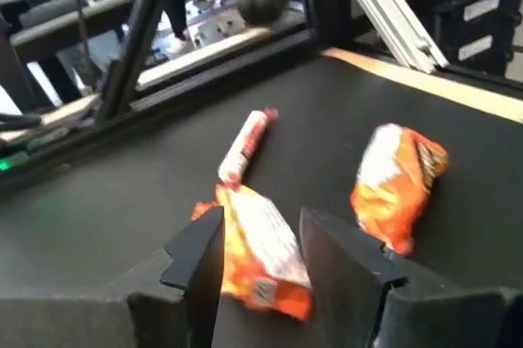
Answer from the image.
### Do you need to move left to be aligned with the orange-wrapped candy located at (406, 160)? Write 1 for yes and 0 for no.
0

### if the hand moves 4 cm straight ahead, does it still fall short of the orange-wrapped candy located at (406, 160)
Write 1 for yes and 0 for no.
0

